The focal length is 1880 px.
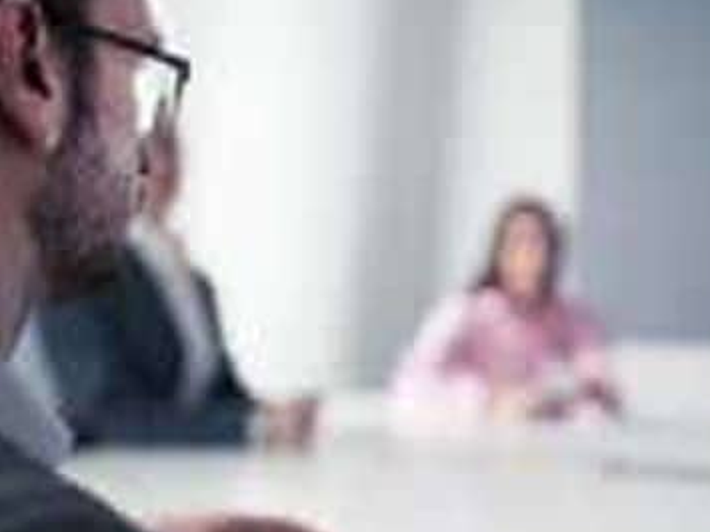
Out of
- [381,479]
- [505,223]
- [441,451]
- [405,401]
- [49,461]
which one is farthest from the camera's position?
[505,223]

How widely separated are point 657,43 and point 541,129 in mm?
639

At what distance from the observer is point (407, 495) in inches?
73.1

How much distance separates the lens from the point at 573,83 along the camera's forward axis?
357 centimetres

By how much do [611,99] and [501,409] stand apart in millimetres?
1172

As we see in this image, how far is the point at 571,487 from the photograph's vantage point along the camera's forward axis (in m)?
1.94

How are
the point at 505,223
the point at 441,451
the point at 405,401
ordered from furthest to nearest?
the point at 505,223, the point at 405,401, the point at 441,451

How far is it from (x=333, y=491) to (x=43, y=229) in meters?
1.11

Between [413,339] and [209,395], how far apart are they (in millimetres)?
848

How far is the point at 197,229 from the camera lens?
224 cm

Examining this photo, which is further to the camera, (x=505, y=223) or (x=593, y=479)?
(x=505, y=223)

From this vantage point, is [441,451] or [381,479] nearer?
[381,479]

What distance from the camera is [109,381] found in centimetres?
215

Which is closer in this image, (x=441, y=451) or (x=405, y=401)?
(x=441, y=451)

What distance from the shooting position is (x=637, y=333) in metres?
4.06

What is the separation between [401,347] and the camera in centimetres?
297

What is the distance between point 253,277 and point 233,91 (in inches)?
9.9

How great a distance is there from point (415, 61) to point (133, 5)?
192 centimetres

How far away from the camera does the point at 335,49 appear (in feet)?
8.41

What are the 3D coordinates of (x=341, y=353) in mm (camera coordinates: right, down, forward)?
(-21, 129, 2793)

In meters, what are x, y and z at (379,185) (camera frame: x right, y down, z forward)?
(0.04, -0.12, 2.75)

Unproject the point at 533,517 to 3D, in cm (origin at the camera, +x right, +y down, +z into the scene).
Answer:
(16, 23, 169)

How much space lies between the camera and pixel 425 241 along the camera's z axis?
3.18 metres
